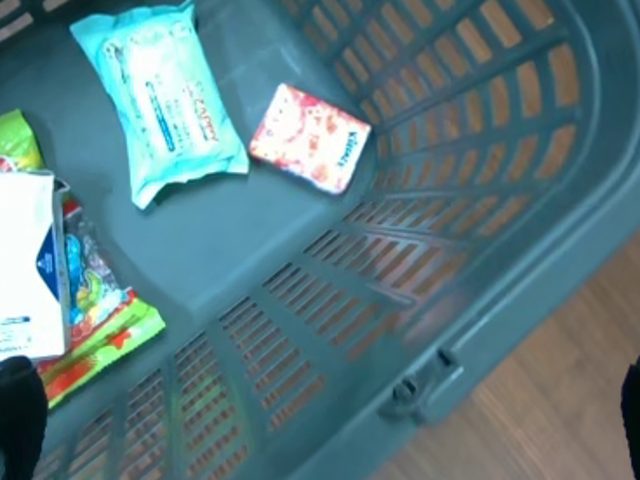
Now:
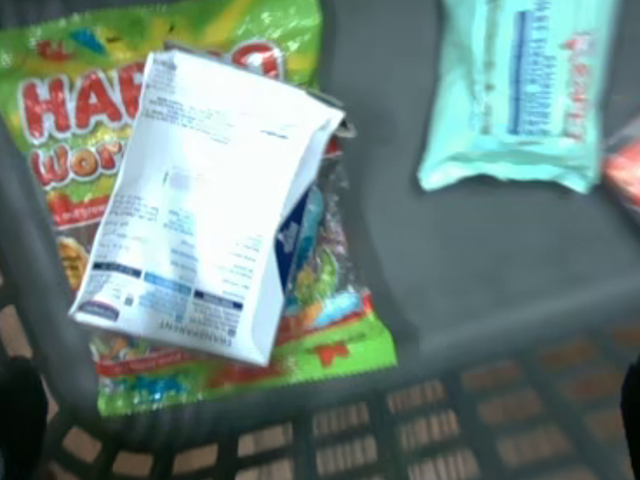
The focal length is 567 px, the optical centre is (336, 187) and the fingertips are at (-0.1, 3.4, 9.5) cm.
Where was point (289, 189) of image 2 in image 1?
[38, 234]
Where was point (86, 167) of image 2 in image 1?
out of view
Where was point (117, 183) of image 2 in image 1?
out of view
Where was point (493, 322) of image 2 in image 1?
[232, 277]
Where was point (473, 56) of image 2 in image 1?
[128, 115]
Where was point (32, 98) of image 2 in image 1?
out of view
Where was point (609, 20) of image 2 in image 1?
[204, 67]
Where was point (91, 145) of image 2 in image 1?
out of view
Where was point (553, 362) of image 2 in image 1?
[278, 288]
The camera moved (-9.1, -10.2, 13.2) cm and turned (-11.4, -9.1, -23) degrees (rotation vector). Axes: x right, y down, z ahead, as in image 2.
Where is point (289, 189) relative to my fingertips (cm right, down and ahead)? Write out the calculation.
In image 1: (38, 234)
Lens distortion: small
Corrected for the turn = (38, 234) rotated by (11.4, 9.1, 23) degrees = (165, 26)
Parallax in y = 26 - 189 = -163 px
Pixels from centre = 26 - 187 = -161 px
Depth = (focal length · move down - pixels from centre · move ahead) / parallax = (567 · (-10.2) - (-161) · 13.2) / (-163) = (-5783.4 - (-2125.2)) / (-163) = -3658.2 / (-163) = 22.4 cm
Right of the camera = (x - centre x) · depth / focal length = (289 - 336) · 22.4 / 567 = -1.9 cm
Down from the camera = (y - centre y) · depth / focal length = (189 - 187) · 22.4 / 567 = 0.1 cm
From the fingertips = (right, down, depth) - fingertips = (-1.9, 0.1, 22.4) - (-0.1, 3.4, 9.5) = (-1.8, -3.3, 12.9) cm
Would closing now pinch that exact spot? no
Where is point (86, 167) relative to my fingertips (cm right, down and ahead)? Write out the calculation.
In image 1: out of view, so can't triangulate
Depth by eye ≈ 22.9 cm
Right of the camera = (x - centre x) · depth / focal length = (86 - 336) · 22.9 / 567 = -10.1 cm
Down from the camera = (y - centre y) · depth / focal length = (167 - 187) · 22.9 / 567 = -0.8 cm
From the fingertips = (right, down, depth) - fingertips = (-10.1, -0.8, 22.9) - (-0.1, 3.4, 9.5) = (-10.0, -4.2, 13.4) cm
Would closing now pinch that exact spot? no
